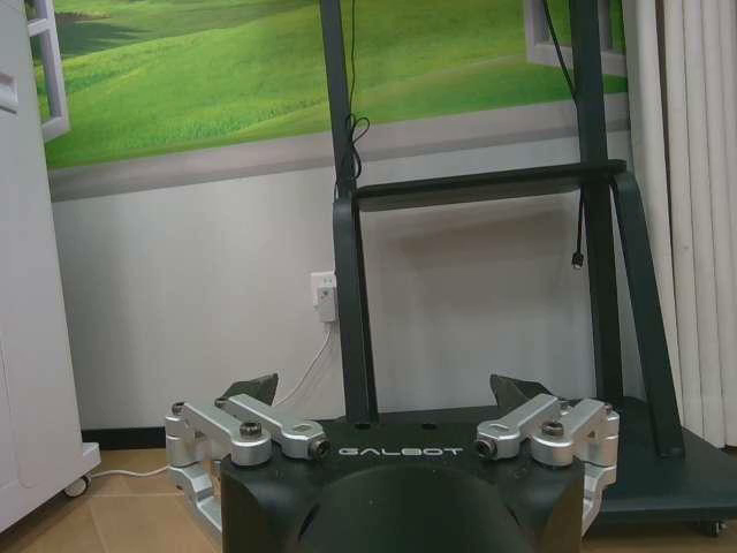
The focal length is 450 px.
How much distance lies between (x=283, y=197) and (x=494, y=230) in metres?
0.520

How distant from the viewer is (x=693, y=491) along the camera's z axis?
658 mm

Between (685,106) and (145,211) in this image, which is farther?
(145,211)

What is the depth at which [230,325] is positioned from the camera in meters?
1.169

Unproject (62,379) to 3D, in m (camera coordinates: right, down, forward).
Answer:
(-0.622, 0.207, 0.931)

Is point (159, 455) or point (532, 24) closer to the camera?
point (532, 24)

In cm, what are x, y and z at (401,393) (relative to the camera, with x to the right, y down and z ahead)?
(9.6, 28.2, 112.3)

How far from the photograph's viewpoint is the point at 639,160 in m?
0.930

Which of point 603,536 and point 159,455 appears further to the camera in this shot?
point 159,455

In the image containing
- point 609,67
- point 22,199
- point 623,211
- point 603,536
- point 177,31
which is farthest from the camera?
point 177,31

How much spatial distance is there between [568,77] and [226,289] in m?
0.941

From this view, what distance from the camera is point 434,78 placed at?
3.487 ft

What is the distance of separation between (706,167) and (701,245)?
152 mm

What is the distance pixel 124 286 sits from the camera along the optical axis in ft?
3.921

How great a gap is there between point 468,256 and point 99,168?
0.976 m

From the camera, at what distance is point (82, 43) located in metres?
1.160

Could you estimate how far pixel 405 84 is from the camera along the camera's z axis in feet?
3.516

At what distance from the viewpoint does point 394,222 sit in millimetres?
1097

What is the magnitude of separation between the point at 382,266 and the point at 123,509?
2.501 feet

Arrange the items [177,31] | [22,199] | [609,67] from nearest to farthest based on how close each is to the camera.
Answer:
[22,199]
[609,67]
[177,31]

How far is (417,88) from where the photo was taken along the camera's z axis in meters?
1.069

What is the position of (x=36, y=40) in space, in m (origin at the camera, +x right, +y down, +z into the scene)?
(-0.851, -0.624, 1.172)

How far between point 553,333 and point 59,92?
1.396 m
